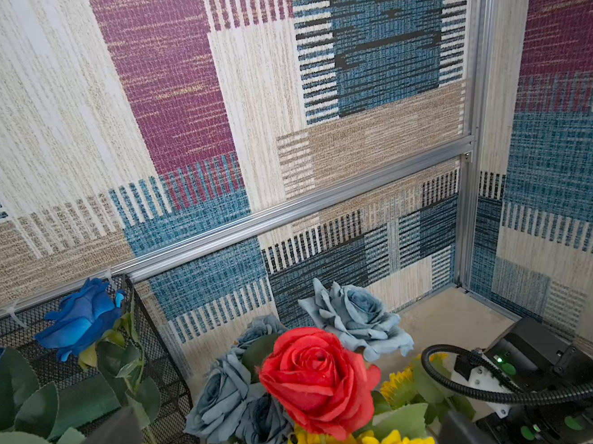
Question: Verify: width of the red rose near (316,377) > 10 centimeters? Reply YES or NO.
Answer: NO

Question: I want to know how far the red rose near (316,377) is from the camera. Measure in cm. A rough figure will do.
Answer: 20

